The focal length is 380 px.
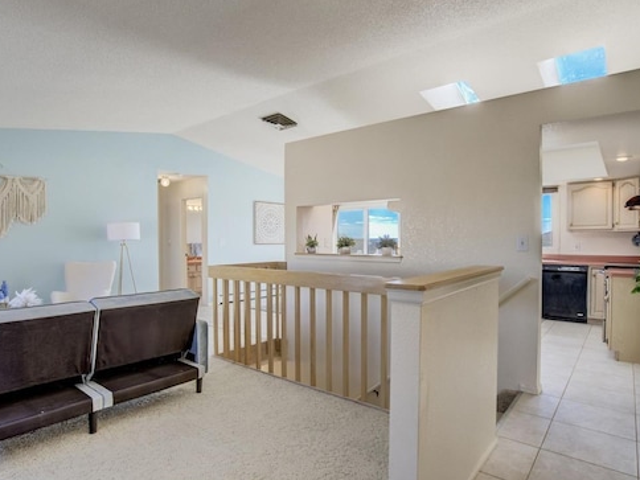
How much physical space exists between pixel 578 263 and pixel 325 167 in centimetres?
388

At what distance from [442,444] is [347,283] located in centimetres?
148

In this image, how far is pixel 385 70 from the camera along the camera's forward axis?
3.67 meters

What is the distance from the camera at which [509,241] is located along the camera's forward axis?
3.22 meters

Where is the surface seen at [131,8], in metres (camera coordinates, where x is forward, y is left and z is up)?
(2.39, 1.19, 1.45)

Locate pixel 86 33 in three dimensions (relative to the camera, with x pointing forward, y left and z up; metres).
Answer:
(2.63, 1.63, 1.44)

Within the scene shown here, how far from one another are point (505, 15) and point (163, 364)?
351 centimetres

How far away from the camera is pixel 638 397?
119 inches

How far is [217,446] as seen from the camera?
2.21 meters

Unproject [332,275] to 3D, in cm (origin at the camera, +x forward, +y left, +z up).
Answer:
(306, -10, -29)

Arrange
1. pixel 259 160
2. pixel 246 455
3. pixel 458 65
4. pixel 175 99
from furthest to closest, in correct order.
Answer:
pixel 259 160 > pixel 175 99 > pixel 458 65 > pixel 246 455

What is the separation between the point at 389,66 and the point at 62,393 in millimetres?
3604

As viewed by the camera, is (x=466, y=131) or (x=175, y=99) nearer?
(x=466, y=131)

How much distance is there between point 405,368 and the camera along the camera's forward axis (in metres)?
1.48

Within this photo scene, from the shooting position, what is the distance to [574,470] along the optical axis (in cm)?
207

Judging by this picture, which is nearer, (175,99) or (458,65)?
(458,65)

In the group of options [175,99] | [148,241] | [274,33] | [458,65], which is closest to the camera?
[274,33]

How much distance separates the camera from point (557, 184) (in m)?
5.96

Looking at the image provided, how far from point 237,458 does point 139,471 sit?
0.50 meters

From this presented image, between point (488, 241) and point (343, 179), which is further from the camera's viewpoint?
point (343, 179)

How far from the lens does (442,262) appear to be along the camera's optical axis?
11.9 ft

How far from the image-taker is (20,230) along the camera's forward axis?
469 cm

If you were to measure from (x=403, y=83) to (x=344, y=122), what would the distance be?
4.28ft
